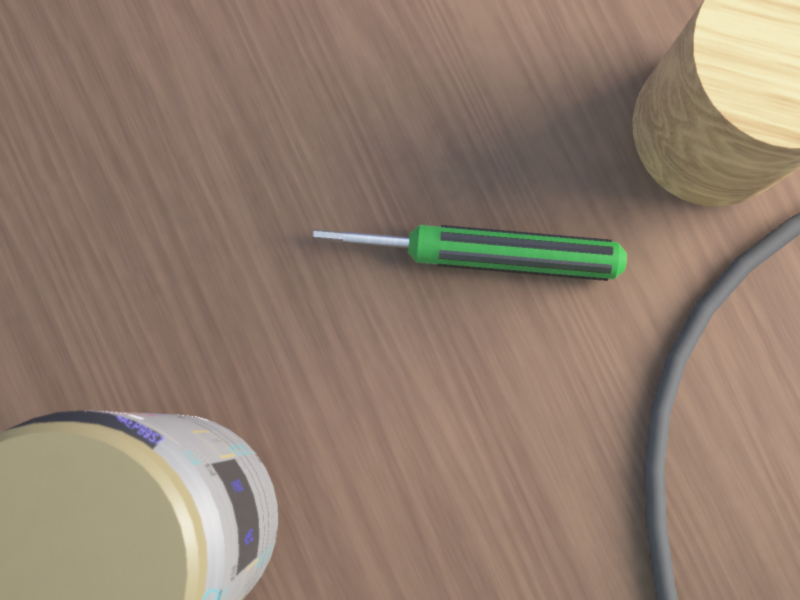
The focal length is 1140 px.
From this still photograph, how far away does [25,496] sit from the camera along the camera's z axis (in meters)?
0.235

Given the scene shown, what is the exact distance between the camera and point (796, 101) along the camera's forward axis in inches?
11.86

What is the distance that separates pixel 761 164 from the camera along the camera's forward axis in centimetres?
32.0

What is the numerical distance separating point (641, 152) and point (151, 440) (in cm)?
20.0

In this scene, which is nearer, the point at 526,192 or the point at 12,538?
the point at 12,538

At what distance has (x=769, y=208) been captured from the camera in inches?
14.96

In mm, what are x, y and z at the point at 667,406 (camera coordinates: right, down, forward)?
(86, 34, 367)

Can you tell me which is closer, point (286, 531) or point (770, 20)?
point (770, 20)

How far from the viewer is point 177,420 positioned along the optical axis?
12.22 inches

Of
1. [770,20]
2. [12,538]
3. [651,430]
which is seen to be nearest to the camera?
[12,538]

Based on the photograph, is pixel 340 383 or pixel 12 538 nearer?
pixel 12 538

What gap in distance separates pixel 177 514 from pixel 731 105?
17.7 cm

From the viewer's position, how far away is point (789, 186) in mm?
381

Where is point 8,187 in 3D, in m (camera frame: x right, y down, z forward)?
(-0.131, -0.038, 0.381)

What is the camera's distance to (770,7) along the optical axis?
0.998 ft

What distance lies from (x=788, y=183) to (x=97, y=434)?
0.820ft

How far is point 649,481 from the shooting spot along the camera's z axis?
36.5cm

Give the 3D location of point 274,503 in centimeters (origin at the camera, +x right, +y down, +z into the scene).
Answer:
(-3.9, 6.4, 35.7)

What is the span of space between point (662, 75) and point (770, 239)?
0.071 m

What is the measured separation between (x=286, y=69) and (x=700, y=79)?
0.479ft

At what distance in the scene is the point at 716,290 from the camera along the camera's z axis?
0.371m

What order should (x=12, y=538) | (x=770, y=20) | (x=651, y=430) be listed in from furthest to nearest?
(x=651, y=430)
(x=770, y=20)
(x=12, y=538)
